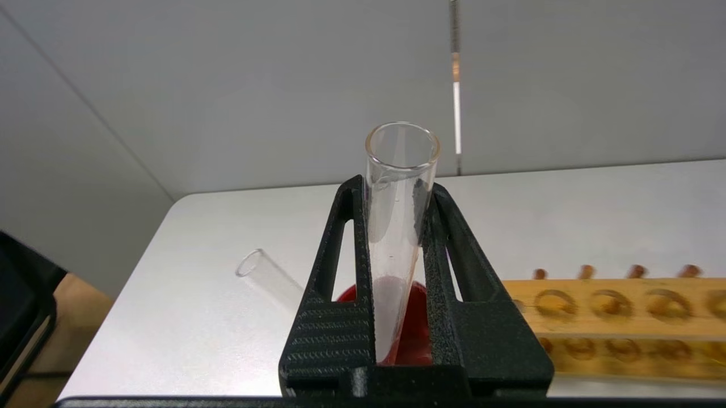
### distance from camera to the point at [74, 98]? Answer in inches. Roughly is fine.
16 in

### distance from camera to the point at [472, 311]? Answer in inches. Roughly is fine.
3 in

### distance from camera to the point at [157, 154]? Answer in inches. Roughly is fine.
18 in

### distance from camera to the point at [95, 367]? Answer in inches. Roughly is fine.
14 in

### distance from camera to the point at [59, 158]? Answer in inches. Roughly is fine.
20 in

